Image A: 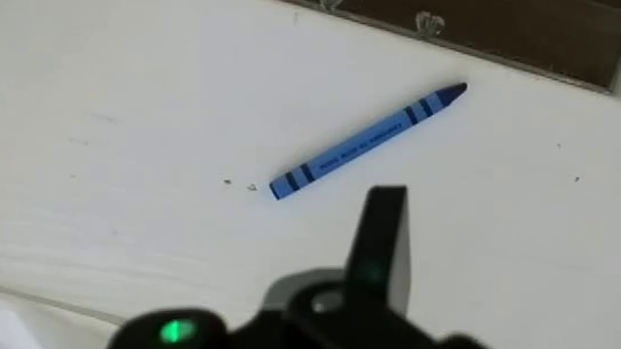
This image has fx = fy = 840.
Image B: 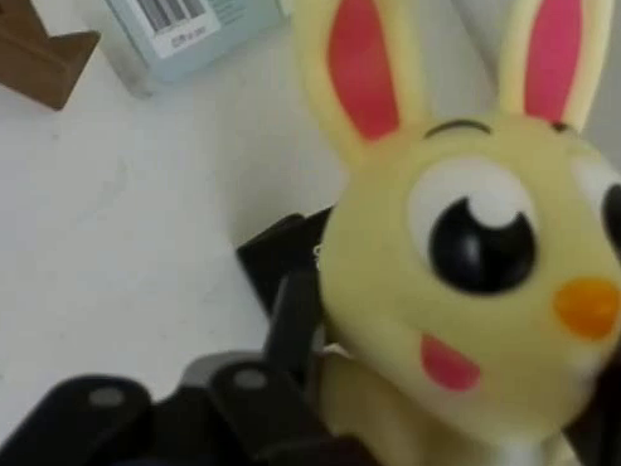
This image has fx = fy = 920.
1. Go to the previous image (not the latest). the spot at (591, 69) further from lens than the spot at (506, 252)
yes
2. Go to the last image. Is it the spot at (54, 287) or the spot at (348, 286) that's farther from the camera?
spot at (54, 287)
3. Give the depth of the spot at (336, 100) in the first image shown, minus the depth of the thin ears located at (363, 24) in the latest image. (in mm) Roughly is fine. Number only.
177
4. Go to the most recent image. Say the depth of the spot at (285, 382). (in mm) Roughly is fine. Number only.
126
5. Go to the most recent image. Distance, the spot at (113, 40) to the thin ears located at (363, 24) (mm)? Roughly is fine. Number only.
199
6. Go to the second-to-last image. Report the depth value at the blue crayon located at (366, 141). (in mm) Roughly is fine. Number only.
327
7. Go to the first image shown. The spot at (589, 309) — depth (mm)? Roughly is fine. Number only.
361
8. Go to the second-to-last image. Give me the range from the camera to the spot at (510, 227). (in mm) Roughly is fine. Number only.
348
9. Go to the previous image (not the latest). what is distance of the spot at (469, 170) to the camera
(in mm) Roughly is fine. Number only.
340
